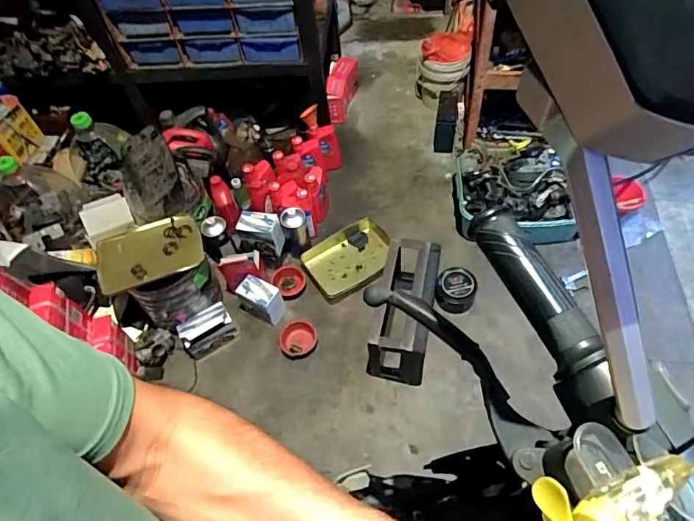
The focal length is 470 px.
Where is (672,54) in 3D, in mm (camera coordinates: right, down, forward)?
(95, -60, 137)

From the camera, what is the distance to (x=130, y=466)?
31.9 cm

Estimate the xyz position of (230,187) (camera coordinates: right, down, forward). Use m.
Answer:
(-0.435, -0.271, 1.757)

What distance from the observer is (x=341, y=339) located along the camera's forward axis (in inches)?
61.42

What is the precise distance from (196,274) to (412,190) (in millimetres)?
882

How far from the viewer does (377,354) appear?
1.467 metres

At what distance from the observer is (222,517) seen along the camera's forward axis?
0.336m

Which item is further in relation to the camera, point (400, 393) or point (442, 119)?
point (442, 119)

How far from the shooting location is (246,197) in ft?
5.783

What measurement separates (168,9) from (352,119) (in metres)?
0.863

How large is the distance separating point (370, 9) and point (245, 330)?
68.91 inches

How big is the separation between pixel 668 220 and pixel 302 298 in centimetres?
138.0

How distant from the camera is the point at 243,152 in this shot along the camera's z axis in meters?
2.061

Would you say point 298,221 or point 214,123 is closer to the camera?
point 298,221

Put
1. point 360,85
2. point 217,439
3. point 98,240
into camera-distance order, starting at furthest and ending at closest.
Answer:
point 360,85 > point 98,240 > point 217,439

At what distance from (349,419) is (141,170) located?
1.021 m

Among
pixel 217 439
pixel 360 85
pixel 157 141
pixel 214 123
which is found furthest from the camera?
pixel 360 85

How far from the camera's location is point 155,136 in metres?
1.445

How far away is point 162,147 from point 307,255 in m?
0.608

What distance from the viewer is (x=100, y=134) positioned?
62.99 inches

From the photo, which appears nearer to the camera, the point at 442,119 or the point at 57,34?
the point at 57,34

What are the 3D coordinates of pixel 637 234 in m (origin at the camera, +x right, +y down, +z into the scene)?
(1.053, -0.095, 1.708)

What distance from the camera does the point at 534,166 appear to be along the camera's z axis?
5.392 ft
